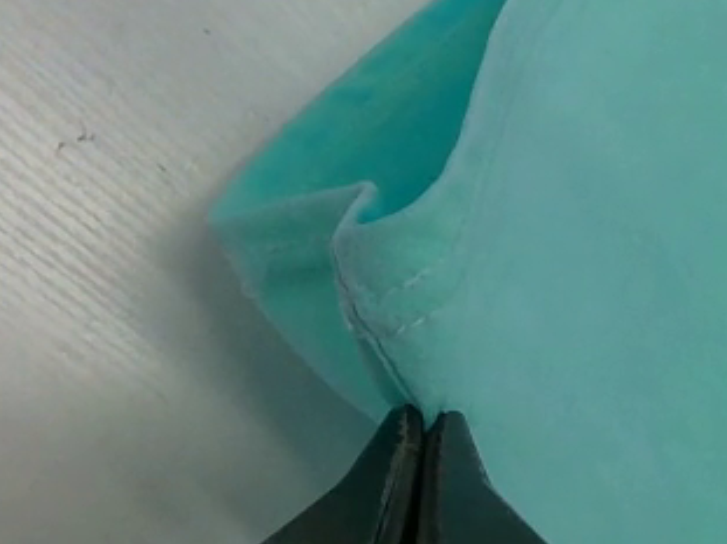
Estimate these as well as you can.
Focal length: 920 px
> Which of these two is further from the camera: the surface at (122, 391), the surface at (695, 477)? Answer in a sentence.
I'd go with the surface at (695, 477).
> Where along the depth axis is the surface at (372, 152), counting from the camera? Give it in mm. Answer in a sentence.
The camera is 247 mm from the surface at (372, 152).
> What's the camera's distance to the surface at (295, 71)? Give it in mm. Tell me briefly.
About 243 mm from the camera.
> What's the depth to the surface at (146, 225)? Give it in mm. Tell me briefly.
Estimated at 228 mm.
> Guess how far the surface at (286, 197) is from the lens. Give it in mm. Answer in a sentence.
It's 237 mm away.
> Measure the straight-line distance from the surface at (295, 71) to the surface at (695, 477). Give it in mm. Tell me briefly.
Somewhere around 175 mm.
